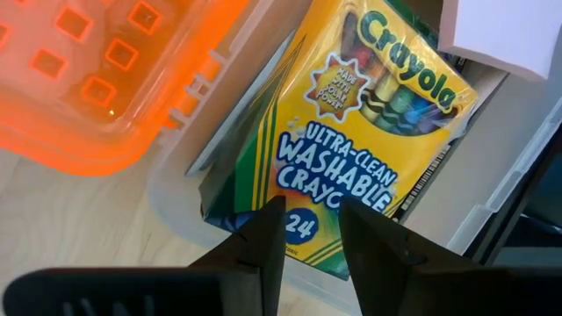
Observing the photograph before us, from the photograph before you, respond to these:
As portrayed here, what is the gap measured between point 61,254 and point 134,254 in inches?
1.15

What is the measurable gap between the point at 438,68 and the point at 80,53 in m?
0.137

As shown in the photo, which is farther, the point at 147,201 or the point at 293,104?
the point at 147,201

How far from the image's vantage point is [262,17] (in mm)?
123

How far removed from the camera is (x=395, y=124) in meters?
0.107

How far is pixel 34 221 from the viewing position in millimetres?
118

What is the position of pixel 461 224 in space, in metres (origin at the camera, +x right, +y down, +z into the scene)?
(0.113, 0.040, 0.180)

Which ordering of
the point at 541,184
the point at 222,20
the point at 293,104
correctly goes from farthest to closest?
the point at 541,184 > the point at 222,20 > the point at 293,104

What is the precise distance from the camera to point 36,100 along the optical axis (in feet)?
0.357

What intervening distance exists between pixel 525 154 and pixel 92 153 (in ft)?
0.791

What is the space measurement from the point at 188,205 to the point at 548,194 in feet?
0.761

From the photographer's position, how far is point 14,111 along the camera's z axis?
0.107m

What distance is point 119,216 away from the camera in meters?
0.126

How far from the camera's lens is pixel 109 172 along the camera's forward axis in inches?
4.70

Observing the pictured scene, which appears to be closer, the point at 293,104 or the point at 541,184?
the point at 293,104

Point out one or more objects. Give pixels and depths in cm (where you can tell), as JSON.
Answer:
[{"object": "green-and-yellow crayon box", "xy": [369, 150], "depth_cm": 10.7}, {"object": "clear case", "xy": [176, 190]}]

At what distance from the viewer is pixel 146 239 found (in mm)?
131

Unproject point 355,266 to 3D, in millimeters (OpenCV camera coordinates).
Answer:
(22, 32, 86)
